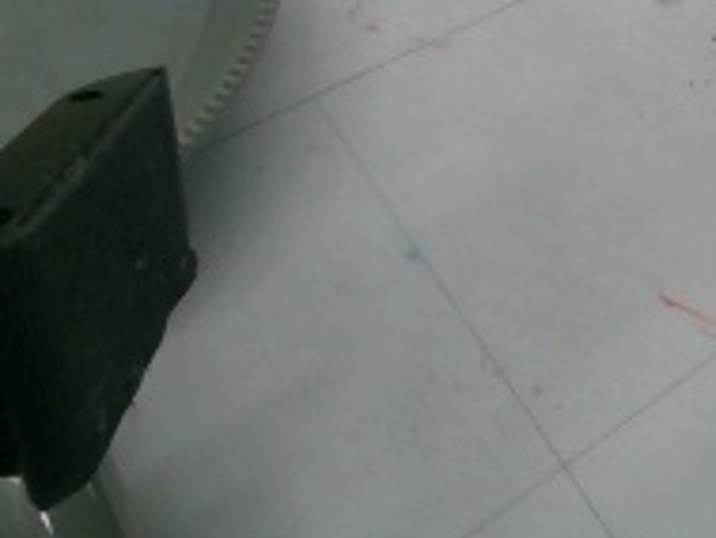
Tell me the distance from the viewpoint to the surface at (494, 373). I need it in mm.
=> 157 mm
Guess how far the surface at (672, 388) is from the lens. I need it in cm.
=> 15.7 cm
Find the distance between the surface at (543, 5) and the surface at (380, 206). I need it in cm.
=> 6.7 cm
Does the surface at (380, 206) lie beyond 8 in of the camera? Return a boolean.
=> false
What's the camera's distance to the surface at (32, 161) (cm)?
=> 8.3 cm
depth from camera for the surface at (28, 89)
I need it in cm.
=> 17.7 cm
